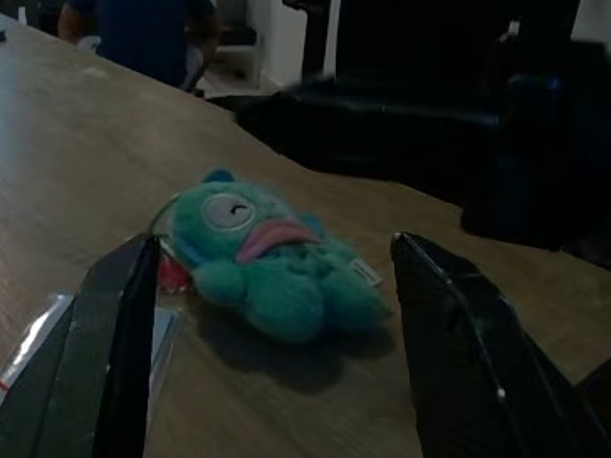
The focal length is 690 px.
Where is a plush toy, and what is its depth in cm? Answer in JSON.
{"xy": [257, 259], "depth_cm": 31.5}
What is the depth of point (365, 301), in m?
0.299
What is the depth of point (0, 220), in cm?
41.1
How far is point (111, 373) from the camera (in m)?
0.074
